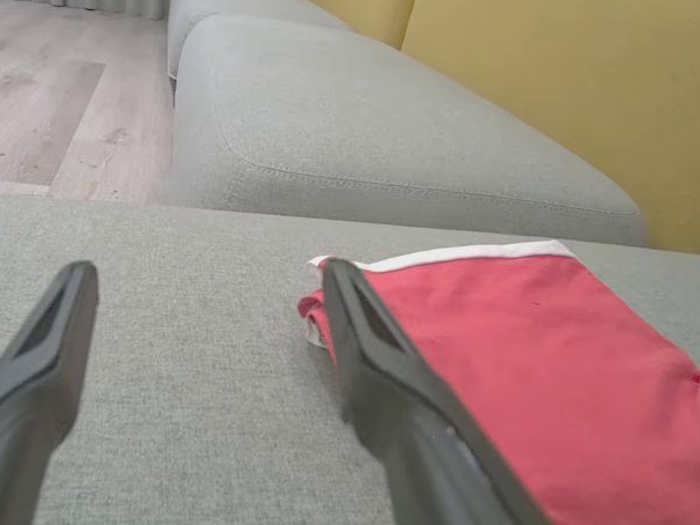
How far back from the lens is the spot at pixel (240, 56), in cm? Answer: Roughly 97.5 cm from the viewpoint.
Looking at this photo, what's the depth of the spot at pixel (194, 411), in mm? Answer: The camera is 218 mm from the spot at pixel (194, 411).
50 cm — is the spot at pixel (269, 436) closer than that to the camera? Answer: Yes.
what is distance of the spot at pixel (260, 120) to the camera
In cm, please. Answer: The depth is 68.7 cm.
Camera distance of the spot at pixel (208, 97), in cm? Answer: Estimated at 83.3 cm.
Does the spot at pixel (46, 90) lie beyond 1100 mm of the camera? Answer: Yes.
